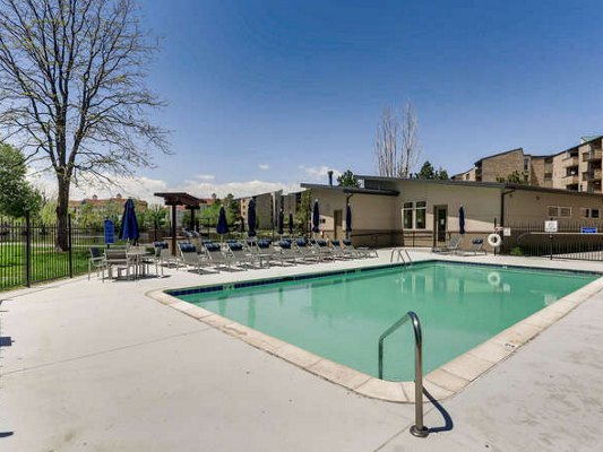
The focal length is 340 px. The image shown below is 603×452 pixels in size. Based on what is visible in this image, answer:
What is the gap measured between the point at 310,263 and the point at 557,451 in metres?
12.2

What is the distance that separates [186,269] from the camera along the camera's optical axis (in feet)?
40.3

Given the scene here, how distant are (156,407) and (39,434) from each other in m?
0.82

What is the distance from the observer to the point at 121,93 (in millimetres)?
20009

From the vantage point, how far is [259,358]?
4.07 meters

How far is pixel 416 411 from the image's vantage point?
2.59m

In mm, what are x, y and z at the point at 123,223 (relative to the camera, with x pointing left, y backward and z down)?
(6009, -11427, -94)

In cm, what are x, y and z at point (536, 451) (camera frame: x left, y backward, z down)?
(-165, -236, 158)

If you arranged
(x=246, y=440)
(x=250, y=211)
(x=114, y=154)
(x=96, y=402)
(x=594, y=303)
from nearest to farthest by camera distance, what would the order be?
(x=246, y=440), (x=96, y=402), (x=594, y=303), (x=250, y=211), (x=114, y=154)

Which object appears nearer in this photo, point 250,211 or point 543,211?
point 250,211

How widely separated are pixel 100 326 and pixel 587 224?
1134 inches

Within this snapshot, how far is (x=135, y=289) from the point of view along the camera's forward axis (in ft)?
27.8

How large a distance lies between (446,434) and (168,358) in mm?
3104

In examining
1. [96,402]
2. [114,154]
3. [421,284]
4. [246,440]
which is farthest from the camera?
[114,154]

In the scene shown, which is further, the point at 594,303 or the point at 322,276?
the point at 322,276

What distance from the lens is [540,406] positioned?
299 cm

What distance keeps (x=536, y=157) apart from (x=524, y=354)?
2478 inches

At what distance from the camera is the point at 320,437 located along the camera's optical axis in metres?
2.49

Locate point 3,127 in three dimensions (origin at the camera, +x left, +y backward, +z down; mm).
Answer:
(15357, -17440, -5108)

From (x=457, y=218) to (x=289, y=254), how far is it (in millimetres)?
11589

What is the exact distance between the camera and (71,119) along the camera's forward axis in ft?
61.6

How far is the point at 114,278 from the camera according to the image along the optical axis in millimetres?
10098
